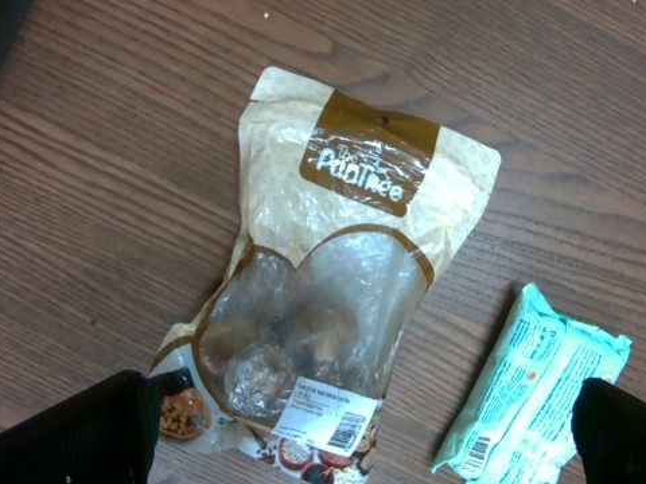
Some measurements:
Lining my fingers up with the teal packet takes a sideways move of four inches right.
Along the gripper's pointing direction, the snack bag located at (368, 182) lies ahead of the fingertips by seven inches.
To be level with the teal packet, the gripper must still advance four inches.
